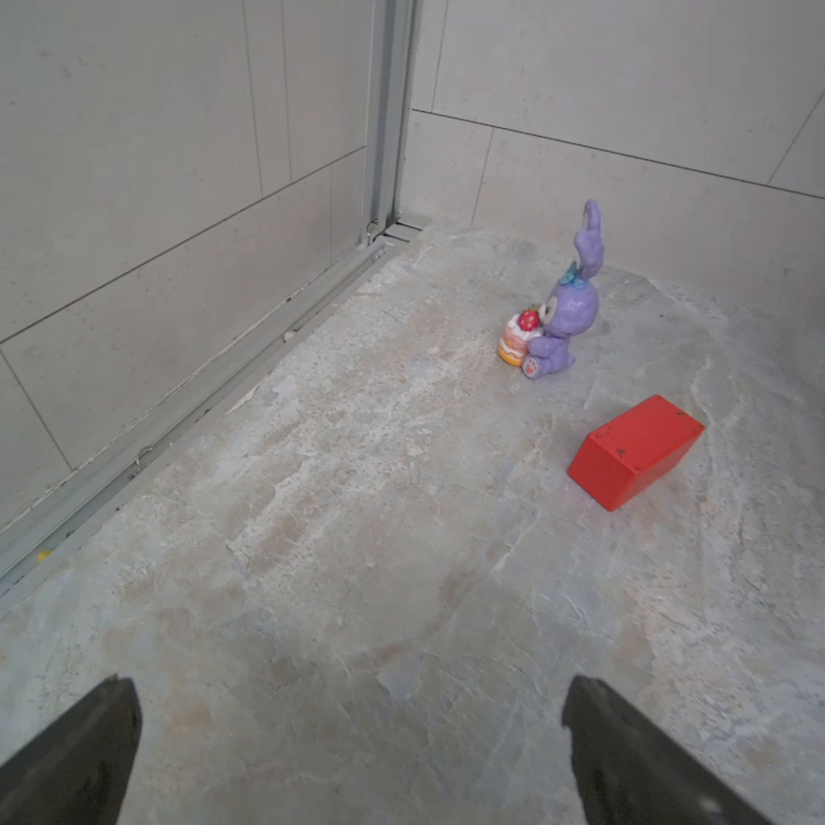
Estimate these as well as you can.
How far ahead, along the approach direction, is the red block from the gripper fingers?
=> 125 millimetres
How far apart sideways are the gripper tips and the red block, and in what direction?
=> right: 128 millimetres
